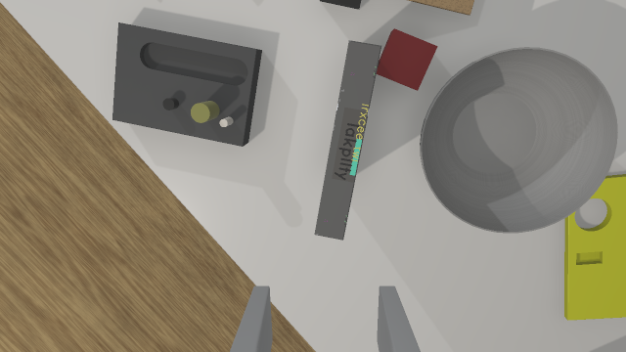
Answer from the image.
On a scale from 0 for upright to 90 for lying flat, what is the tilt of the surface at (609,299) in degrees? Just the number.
90

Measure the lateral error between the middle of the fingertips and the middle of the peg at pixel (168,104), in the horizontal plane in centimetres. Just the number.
19

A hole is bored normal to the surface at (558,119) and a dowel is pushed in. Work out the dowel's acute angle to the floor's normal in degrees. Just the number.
45

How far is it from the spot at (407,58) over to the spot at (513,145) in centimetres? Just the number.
15

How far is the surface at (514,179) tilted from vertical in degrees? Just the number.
48

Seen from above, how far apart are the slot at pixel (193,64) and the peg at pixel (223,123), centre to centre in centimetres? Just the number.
7

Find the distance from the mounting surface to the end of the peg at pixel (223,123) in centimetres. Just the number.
2

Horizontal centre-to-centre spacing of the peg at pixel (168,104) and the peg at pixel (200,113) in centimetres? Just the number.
4

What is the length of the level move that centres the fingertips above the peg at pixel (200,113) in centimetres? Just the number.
15

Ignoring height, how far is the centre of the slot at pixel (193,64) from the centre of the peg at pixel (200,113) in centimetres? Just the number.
5

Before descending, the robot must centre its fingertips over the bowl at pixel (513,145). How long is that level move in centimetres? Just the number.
15

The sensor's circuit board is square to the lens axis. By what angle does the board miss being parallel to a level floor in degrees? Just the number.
15

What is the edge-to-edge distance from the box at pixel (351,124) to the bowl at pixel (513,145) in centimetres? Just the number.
6

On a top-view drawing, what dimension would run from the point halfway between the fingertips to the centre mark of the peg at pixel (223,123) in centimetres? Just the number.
13

